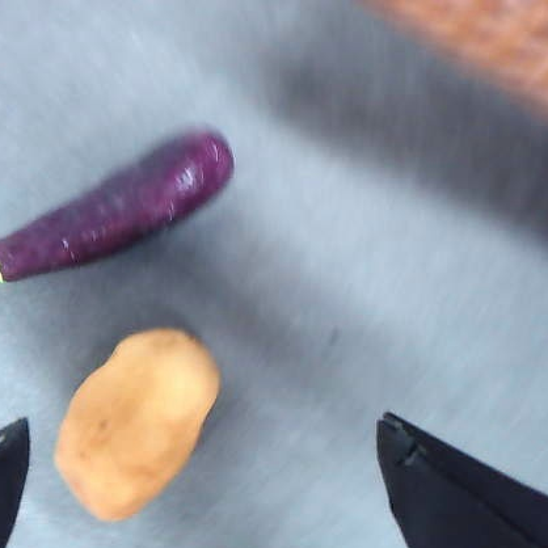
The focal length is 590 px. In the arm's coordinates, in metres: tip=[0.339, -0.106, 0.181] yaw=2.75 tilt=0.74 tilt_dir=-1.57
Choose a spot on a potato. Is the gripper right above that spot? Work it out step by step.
Potato: at (133, 422)
Going straight down, the gripper lands at: (324, 476)
Error right in the picture ≈ -0.074 m
Error up in the picture ≈ 0.021 m
Picture right, in the arm's axes = (cos(yaw), sin(yaw)) = (cos(2.75), sin(2.75)) = (-0.924, 0.382)
Picture up, in the arm's axes = (-sin(yaw), cos(yaw)) = (-0.382, -0.924)
Move = error right * picture right + error up * picture up = -0.074 * (-0.924, 0.382) + 0.021 * (-0.382, -0.924) = (0.060, -0.048) m
Target = tip + move = (0.339, -0.106) + (0.060, -0.048) = (0.399, -0.154) m
Length of the move = sqrt(0.060^2 + (-0.048)^2) = 0.077 m
Lined up (within 0.02 m)? 0.077 >= 0.02, so no
